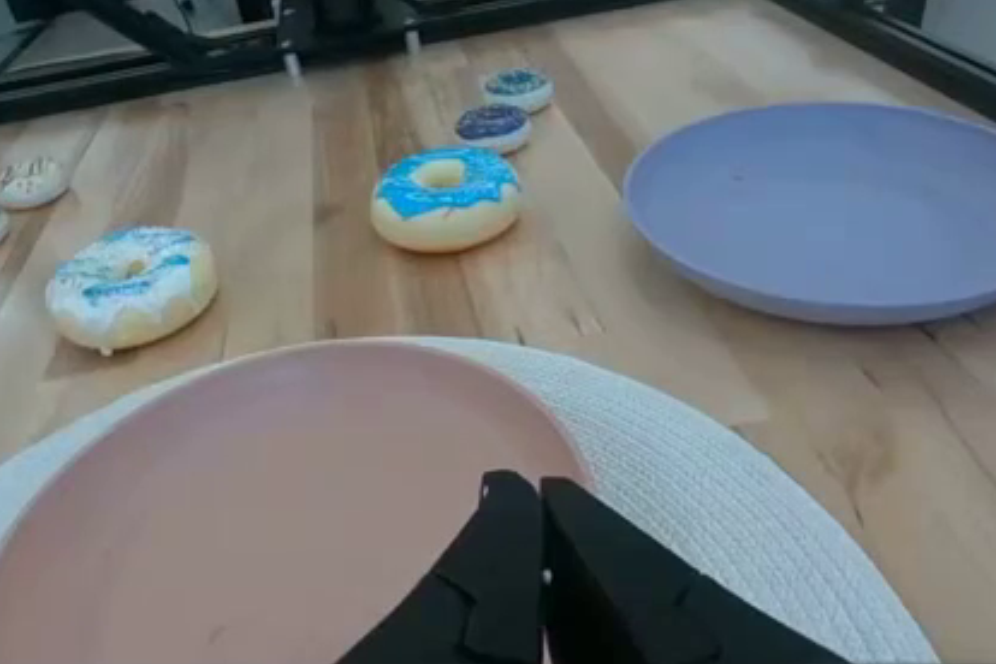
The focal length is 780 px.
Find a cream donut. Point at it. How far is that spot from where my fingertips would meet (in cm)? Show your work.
Where the fingertips would meet: at (535, 499), depth ≈ 10.9 cm
Cream donut: at (135, 285), depth ≈ 38.3 cm
Forward = object depth - fingertip depth = 38.3 - 10.9 = 27.4 cm
Right of the fingertips ≈ -17.0 cm
Down from the fingertips ≈ -5.9 cm
Total distance = √(forward² + right² + down²) = √(27.4² + (-17.0)² + (-5.9)²) = 32.8 cm
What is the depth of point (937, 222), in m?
0.374
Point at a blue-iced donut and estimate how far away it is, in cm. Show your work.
Pixel: (446, 196)
Opposite edges: (374, 199), (520, 199)
Span in the image = 520 - 374 = 146 px
Physical span ≈ 8.0 cm
Distance from the camera = focal length × physical span / span in the image = 780 × 8.0 / 146 = 42.7 cm
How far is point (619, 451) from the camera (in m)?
0.297
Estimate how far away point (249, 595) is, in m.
0.261
